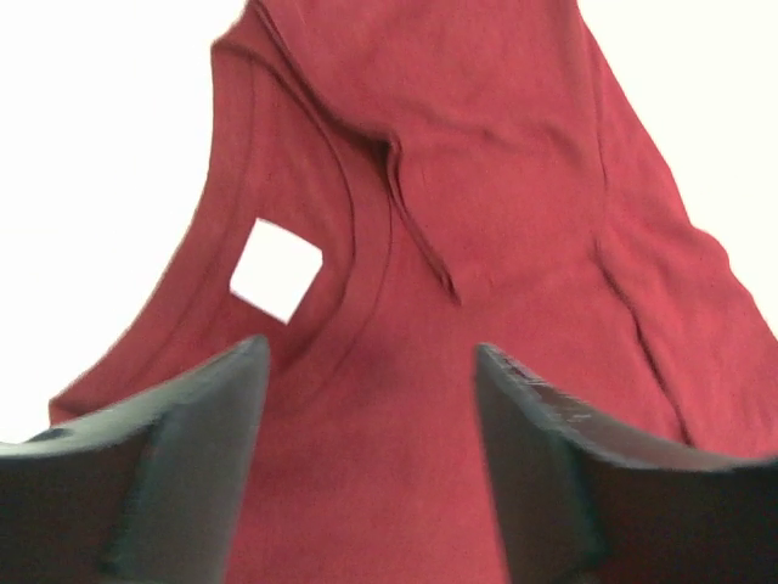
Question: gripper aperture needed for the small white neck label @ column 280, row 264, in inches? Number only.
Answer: 1.3

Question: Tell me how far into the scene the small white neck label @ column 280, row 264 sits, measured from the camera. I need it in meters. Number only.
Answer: 0.213

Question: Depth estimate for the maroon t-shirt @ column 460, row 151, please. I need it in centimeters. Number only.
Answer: 24.4

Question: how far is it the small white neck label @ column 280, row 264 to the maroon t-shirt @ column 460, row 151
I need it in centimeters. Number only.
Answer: 10.9

